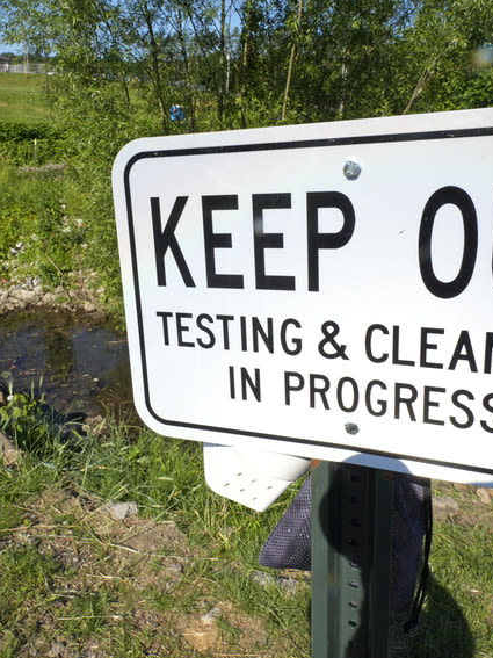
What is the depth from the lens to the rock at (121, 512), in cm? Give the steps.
Edges: (101, 510), (138, 507)
Actual size across the line of sight ≈ 18.7 cm
Size in pixels = sqrt((138 - 101)^2 + (510 - 507)^2) = 37 px
Focal length ≈ 590 px
Depth = focal length * actual size / size in pixels = 590 * 18.7 / 37 = 298.2 cm
